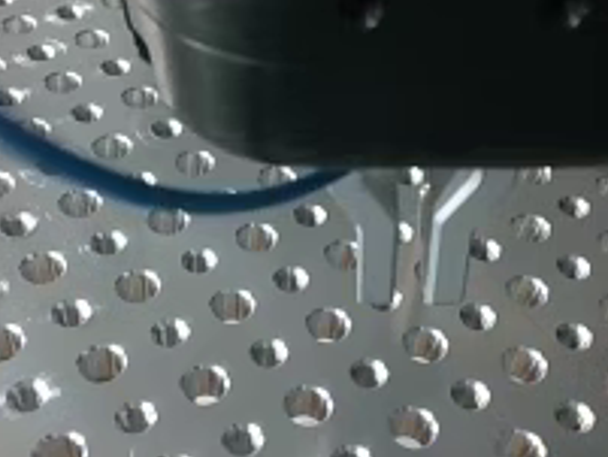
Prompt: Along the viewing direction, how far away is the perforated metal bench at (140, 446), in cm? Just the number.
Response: 16.5

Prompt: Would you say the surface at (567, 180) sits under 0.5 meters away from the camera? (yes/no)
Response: Yes.

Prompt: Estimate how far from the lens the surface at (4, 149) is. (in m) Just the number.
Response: 0.217

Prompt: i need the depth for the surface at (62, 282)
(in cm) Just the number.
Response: 19.0

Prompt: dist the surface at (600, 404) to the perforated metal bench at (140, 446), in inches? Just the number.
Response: 3.4

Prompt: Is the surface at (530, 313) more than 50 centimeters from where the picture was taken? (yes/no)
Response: No.

